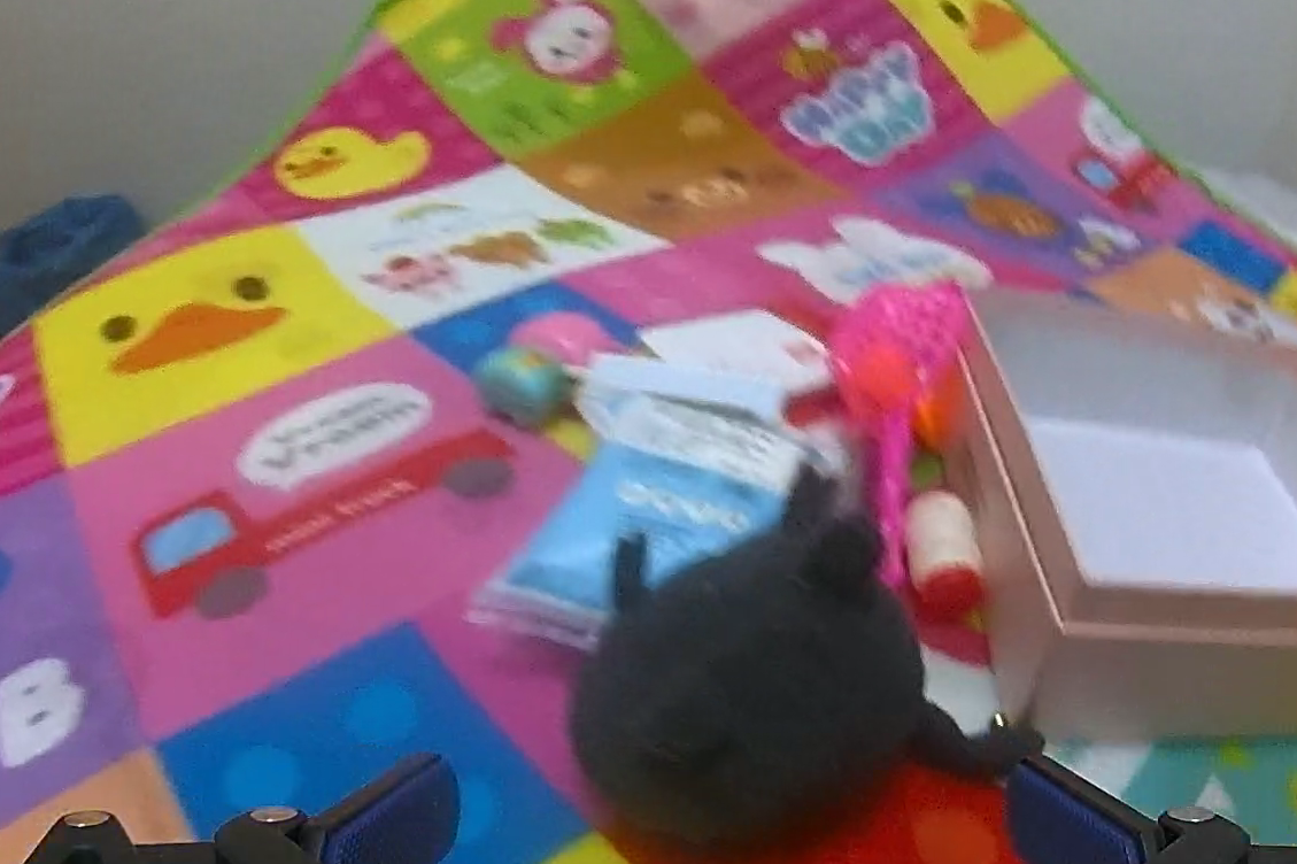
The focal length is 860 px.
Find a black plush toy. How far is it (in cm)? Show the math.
Location: (747, 681)
Endpoints: (575, 757), (908, 619)
Size in pixels = sqrt((908 - 575)^2 + (757 - 619)^2) = 360 px
Actual size: about 8.6 cm
Depth = focal length * actual size / size in pixels = 860 * 8.6 / 360 = 20.5 cm
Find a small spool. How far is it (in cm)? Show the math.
Location: (939, 550)
Endpoints: (906, 556), (980, 551)
Size in pixels = sqrt((980 - 906)^2 + (556 - 551)^2) = 74 px
Actual size: about 2.6 cm
Depth = focal length * actual size / size in pixels = 860 * 2.6 / 74 = 30.2 cm
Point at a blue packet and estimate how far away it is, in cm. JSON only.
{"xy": [633, 507], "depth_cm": 26.1}
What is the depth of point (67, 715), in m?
0.21
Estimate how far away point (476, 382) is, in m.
0.36
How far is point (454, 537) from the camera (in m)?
0.30
